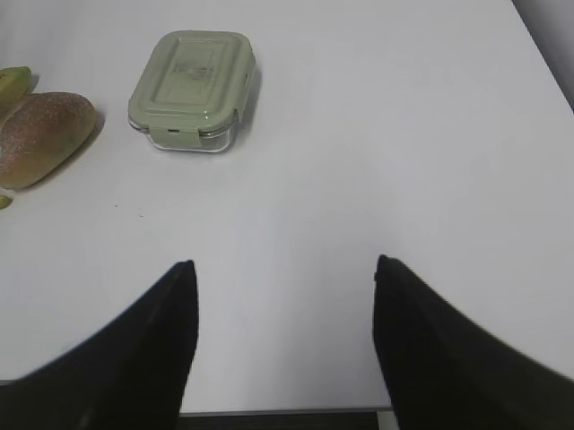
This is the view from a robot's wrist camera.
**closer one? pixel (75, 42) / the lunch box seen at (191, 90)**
That's the lunch box seen at (191, 90).

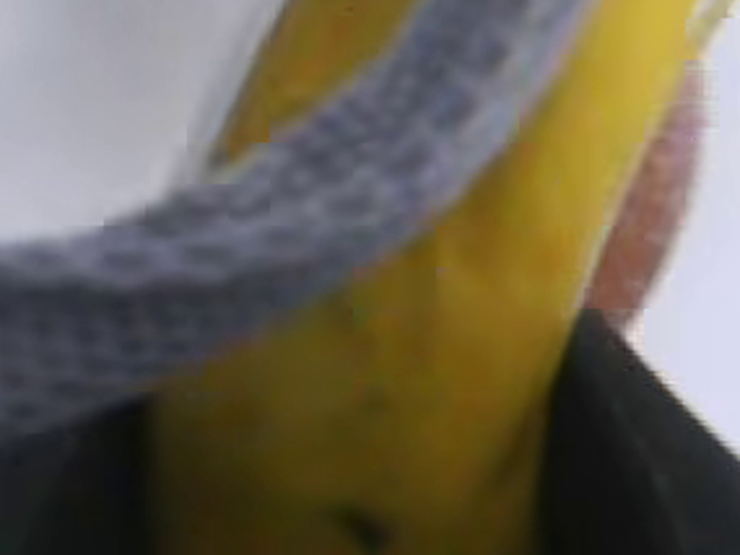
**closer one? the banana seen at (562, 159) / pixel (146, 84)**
That's the banana seen at (562, 159).

